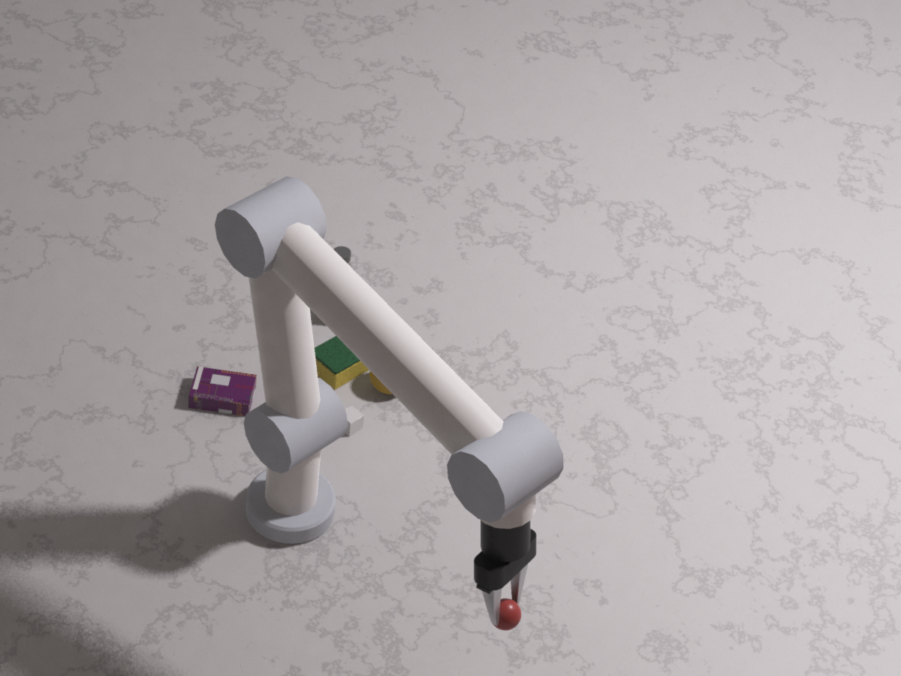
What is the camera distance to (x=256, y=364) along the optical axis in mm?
3057

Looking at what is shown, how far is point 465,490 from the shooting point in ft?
7.820

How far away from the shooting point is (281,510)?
9.123ft

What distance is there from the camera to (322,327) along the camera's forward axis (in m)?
3.137

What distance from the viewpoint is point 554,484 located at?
2.932 metres

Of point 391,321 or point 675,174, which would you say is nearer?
point 391,321

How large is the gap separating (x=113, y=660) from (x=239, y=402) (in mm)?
506

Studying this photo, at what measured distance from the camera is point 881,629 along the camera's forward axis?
2.786 meters

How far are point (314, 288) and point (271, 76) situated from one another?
126.3cm

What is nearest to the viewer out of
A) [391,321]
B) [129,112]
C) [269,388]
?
[391,321]

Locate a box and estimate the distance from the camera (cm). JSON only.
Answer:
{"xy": [222, 390], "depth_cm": 296.8}

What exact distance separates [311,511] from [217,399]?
275 mm

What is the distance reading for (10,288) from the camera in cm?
312.9

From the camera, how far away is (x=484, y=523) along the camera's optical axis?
242.5 centimetres

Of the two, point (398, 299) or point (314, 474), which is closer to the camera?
point (314, 474)

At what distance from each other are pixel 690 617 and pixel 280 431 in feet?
2.169

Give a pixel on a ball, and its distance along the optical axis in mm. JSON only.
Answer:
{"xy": [508, 614], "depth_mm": 2517}

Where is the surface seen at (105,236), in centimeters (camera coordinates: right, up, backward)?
(-59.0, 17.4, -324.7)

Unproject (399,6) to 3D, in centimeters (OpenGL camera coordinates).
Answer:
(-10.4, 67.3, -385.2)
